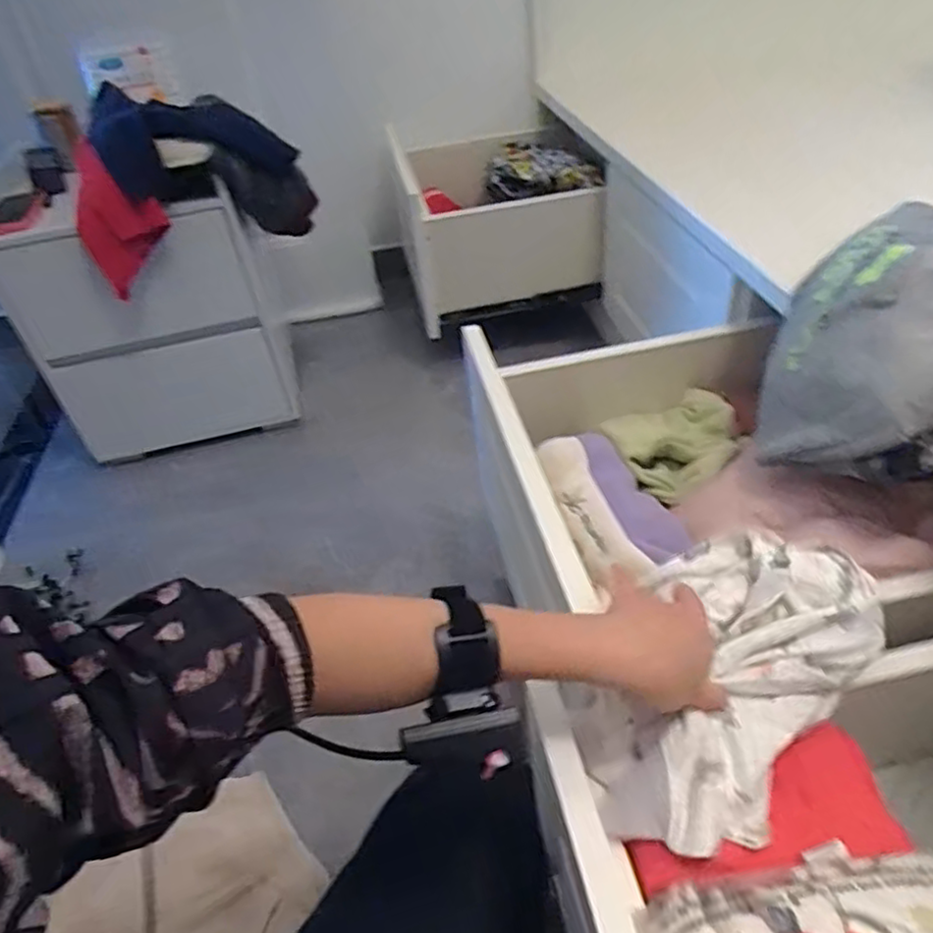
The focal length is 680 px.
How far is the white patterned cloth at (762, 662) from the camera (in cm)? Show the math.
Edges: (795, 545), (618, 840)
Physical size ≈ 25.0 cm
Size in pixels = √((795 − 618)² + (840 − 545)²) = 344 px
Distance = focal length × physical size / size in pixels = 680 × 25.0 / 344 = 49.4 cm
